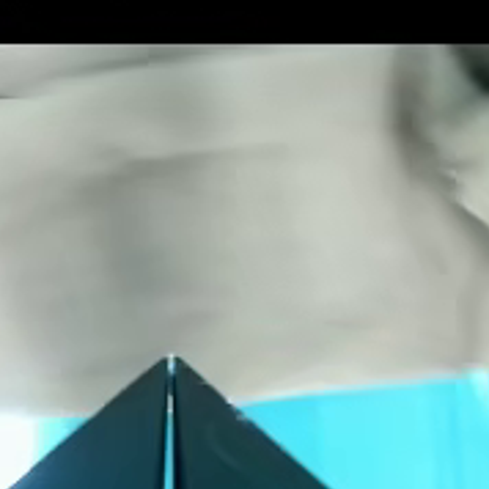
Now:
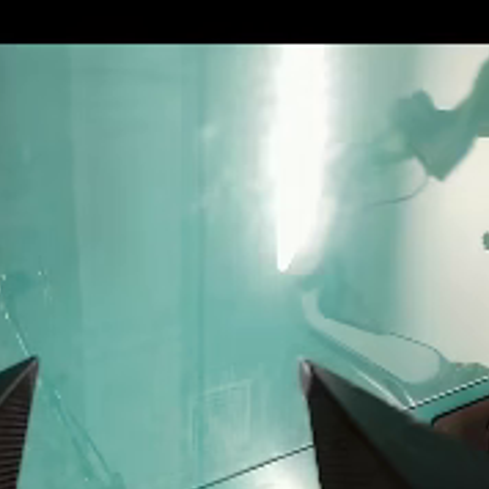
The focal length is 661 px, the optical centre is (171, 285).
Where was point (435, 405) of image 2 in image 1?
out of view
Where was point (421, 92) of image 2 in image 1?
out of view
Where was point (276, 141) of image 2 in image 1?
out of view
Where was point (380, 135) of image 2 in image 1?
out of view
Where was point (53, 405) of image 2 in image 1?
out of view
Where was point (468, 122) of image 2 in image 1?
out of view
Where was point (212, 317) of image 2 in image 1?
out of view
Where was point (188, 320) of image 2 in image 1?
out of view
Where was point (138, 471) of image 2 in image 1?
out of view
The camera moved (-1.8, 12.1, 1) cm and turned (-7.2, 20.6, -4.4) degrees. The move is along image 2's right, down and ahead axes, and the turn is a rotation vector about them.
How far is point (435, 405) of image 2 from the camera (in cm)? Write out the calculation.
Match in image 1: out of view, so can't triangulate
Depth by eye ≈ 54.8 cm
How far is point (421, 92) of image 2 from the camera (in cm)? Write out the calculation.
Match in image 1: out of view, so can't triangulate
Depth by eye ≈ 46.2 cm
